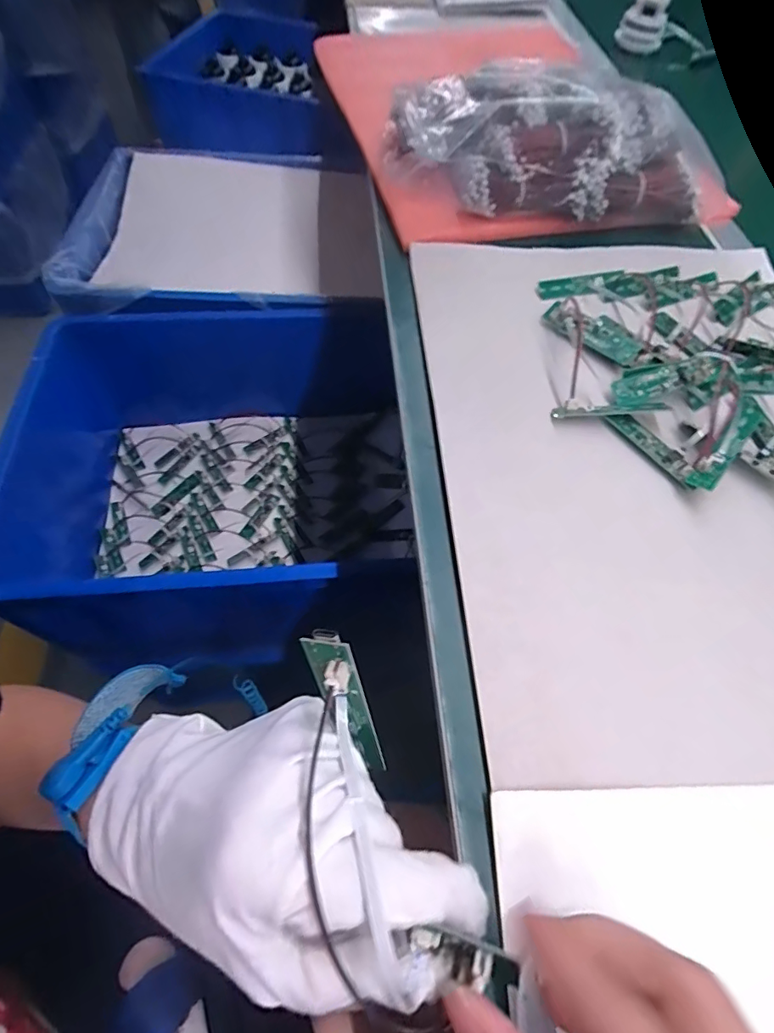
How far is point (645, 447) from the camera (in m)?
0.354
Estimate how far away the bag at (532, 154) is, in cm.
50.2
